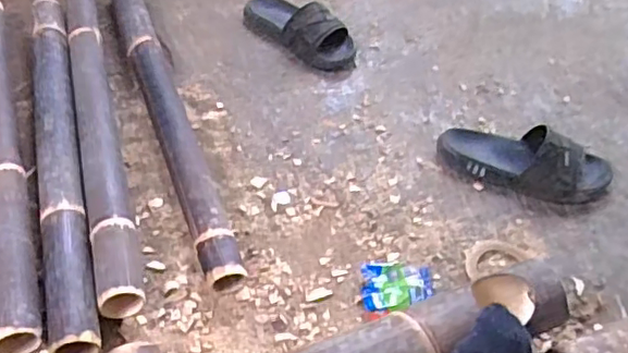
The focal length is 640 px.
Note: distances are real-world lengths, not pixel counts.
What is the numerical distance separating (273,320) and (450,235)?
11.17 inches

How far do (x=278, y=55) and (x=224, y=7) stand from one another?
188 mm

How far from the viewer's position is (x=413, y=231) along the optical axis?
921 millimetres

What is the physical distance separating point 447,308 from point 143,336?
0.367m

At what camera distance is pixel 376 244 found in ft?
2.969

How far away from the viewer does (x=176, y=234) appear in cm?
89.0

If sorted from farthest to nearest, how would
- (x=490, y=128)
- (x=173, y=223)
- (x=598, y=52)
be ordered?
(x=598, y=52), (x=490, y=128), (x=173, y=223)

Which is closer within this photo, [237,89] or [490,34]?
[237,89]

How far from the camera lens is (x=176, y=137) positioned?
3.070ft

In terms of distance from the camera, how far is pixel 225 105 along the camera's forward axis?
3.523 feet

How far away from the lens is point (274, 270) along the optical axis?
0.864 metres

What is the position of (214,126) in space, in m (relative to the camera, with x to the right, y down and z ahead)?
(-0.162, -0.081, 1.039)

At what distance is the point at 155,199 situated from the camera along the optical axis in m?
0.919

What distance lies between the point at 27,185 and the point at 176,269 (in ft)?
0.807

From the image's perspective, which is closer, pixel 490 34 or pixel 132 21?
pixel 132 21

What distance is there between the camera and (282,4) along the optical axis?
1209mm

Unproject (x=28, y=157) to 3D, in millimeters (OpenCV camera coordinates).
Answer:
(-423, -29, 925)

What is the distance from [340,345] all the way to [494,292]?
235 millimetres

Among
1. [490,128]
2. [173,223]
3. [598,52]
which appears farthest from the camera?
[598,52]

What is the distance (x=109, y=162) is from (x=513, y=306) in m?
0.568

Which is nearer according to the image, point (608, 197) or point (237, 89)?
point (608, 197)

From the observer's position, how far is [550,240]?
928 mm

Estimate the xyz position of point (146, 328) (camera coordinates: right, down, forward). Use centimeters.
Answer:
(-20.9, 18.9, 77.9)
